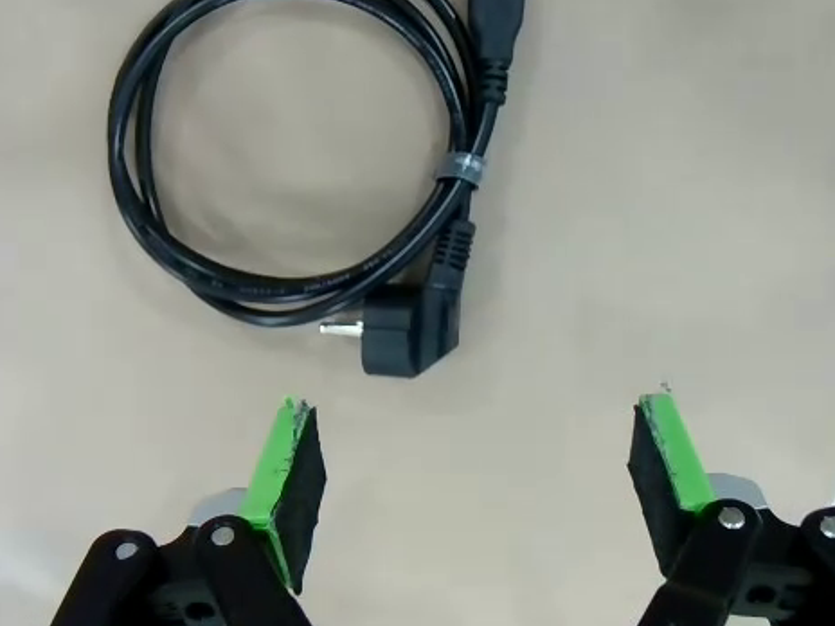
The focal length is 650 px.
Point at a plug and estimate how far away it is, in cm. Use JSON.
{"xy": [409, 328], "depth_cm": 23.9}
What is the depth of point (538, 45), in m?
0.26
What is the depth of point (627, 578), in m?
0.30
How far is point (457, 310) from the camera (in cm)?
25.6
